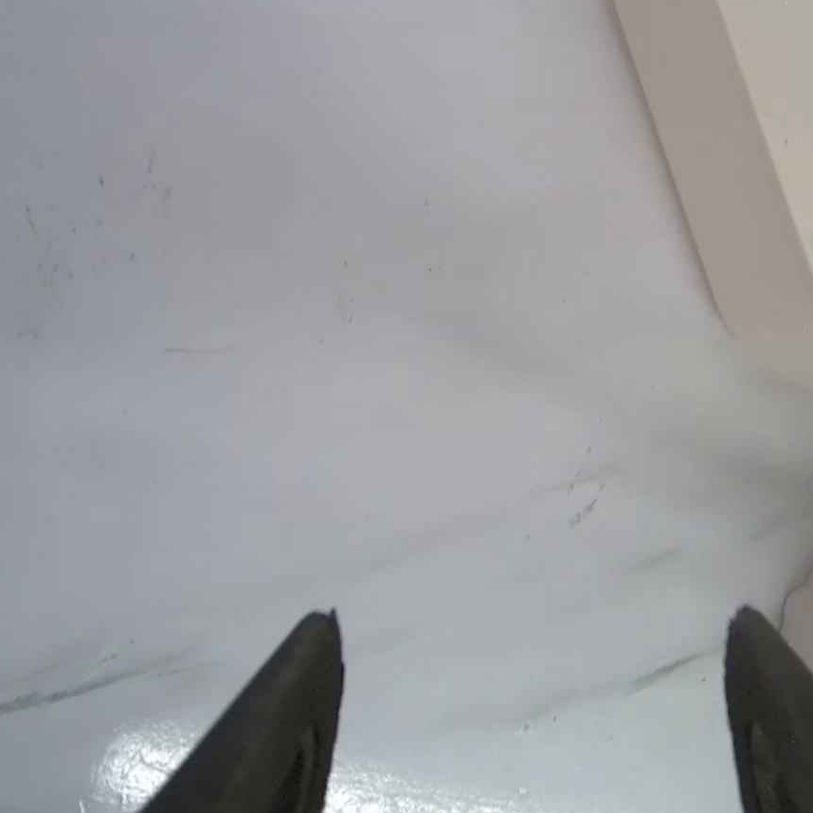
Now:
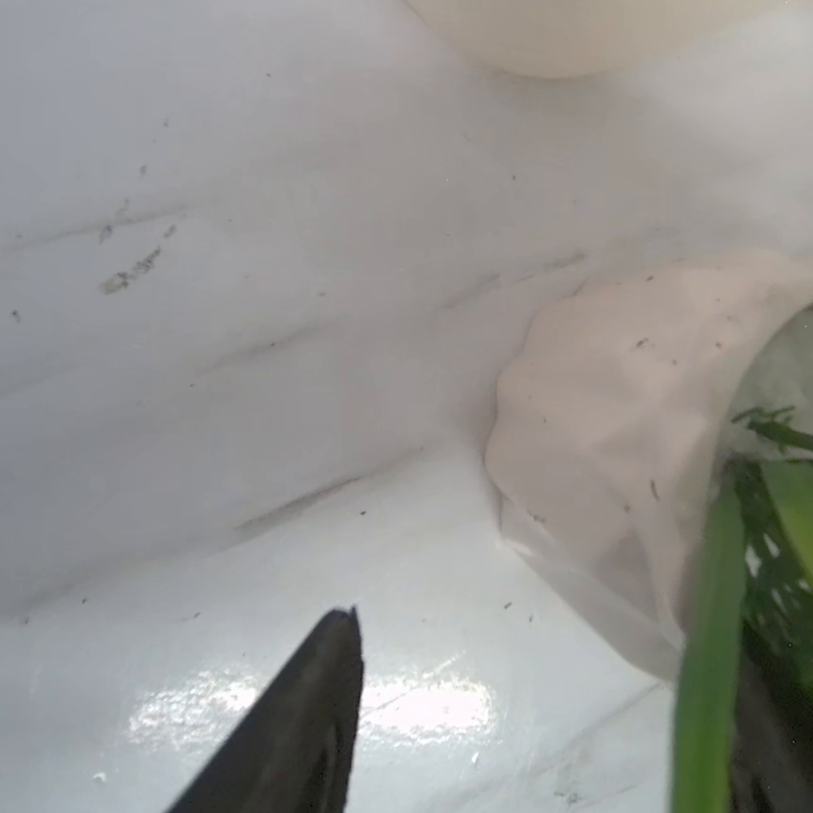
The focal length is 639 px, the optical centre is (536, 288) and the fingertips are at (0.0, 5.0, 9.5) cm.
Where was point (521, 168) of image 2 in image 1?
[800, 441]
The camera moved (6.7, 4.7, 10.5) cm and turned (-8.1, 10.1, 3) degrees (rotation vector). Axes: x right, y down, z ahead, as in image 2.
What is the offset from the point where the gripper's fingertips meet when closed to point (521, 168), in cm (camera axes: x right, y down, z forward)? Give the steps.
Match in image 1: (800, 441)
Lens distortion: small, but non-square pixels can throw off triangulation
Depth ≈ 17.7 cm
Right of the camera ≈ -0.4 cm
Down from the camera ≈ -3.1 cm
From the fingertips = (right, down, depth) - fingertips = (-0.4, -3.1, 17.7) - (0.0, 5.0, 9.5) = (-0.4, -8.1, 8.2) cm
Between the fingers? no
